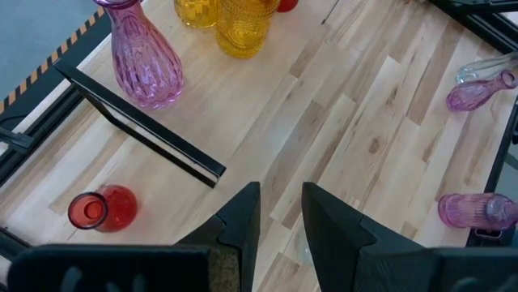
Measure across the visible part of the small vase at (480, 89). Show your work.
True span ≈ 4.5 cm
Edges: (478, 80), (485, 102)
Span in pixels = √((485 - 478)² + (102 - 80)²) = 23 px
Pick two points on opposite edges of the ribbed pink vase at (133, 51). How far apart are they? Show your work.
True span ≈ 4.8 cm
Edges: (113, 58), (166, 42)
Span in pixels = √((166 - 113)² + (58 - 42)²) = 55 px
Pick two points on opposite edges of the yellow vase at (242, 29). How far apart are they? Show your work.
True span ≈ 6.0 cm
Edges: (217, 29), (268, 29)
Span in pixels = 268 - 217 = 51 px
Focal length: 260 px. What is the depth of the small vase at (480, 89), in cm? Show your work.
Distance from the camera = focal length · true span / span in pixels = 260 · 4.5 / 23 = 50.9 cm
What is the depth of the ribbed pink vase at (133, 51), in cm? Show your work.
Distance from the camera = focal length · true span / span in pixels = 260 · 4.8 / 55 = 22.7 cm
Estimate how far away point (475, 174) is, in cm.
54.3
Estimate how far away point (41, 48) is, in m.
1.22
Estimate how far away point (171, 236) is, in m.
0.41
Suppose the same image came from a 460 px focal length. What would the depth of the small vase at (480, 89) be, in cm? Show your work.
Distance from the camera = focal length · true span / span in pixels = 460 · 4.5 / 23 = 90.0 cm
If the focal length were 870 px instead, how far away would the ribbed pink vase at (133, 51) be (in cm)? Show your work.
Distance from the camera = focal length · true span / span in pixels = 870 · 4.8 / 55 = 75.9 cm
